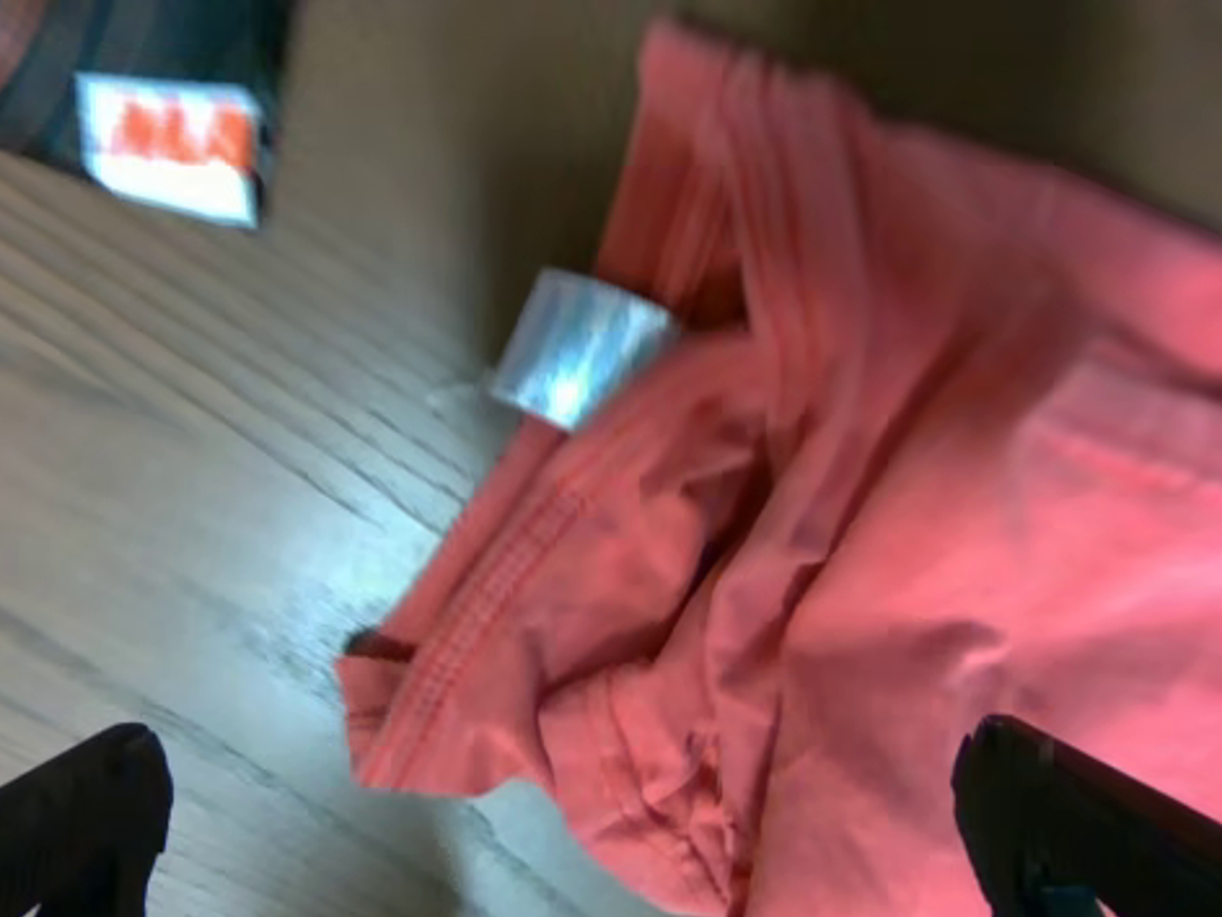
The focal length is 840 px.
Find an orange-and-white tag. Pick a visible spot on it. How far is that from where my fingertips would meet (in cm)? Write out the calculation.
Where the fingertips would meet: pixel (554, 765), depth ≈ 9.5 cm
Orange-and-white tag: pixel (169, 130), depth ≈ 16.9 cm
Ahead = object depth - fingertip depth = 16.9 - 9.5 = 7.4 cm
Right of the fingertips ≈ -7.9 cm
Down from the fingertips ≈ -10.2 cm
Straight-line distance = √(ahead² + right² + down²) = √(7.4² + (-7.9)² + (-10.2)²) = 14.9 cm
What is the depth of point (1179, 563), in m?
0.19
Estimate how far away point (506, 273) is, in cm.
18.8
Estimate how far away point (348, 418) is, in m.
0.19
